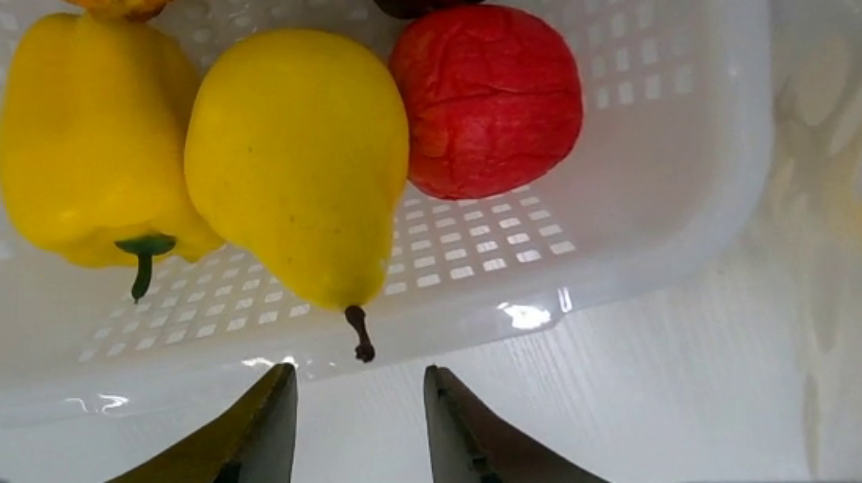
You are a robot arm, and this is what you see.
The white perforated tray at pixel (638,237) remains still. In the picture, must the yellow pear travel down or up to get to it?
=> Down
Across the image, toward the yellow bell pepper, which way does the white perforated tray at pixel (638,237) need to go? Left or right?
=> Left
Direction in the image for moving the yellow bell pepper to the white perforated tray at pixel (638,237)? Answer up or down.
=> Down
